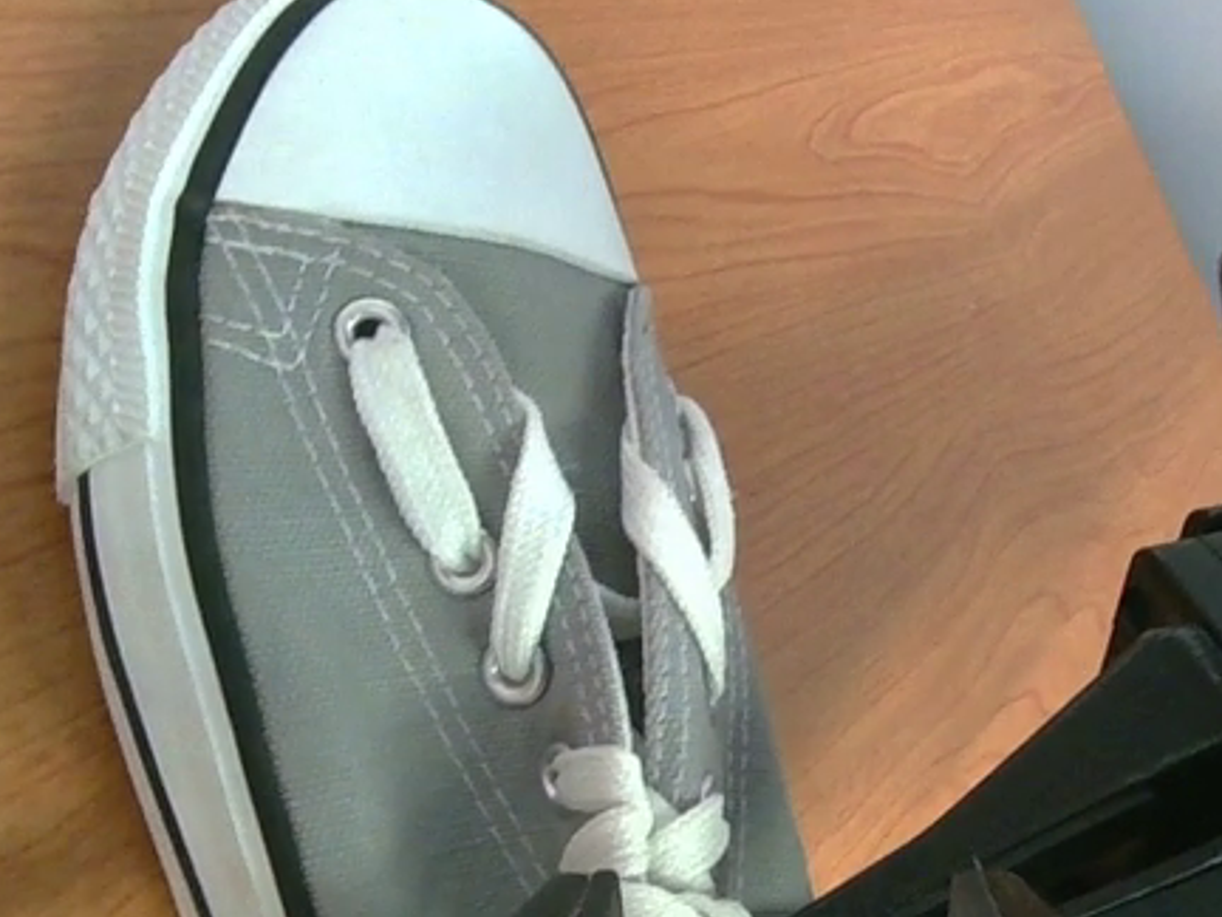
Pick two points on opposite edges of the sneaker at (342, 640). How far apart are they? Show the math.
Physical span ≈ 8.4 cm
Edges: (108, 694), (734, 552)
Apparent span = √((734 − 108)² + (694 − 552)²) = 642 px
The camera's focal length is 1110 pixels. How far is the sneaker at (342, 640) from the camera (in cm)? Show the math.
Distance from the camera = focal length × physical span ÷ apparent span = 1110 × 8.4 ÷ 642 = 14.5 cm
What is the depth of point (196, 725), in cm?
13.5
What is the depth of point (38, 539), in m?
0.145
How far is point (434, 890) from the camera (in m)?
0.141
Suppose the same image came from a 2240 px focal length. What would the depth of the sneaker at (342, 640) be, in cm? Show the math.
Distance from the camera = focal length × physical span ÷ apparent span = 2240 × 8.4 ÷ 642 = 29.3 cm
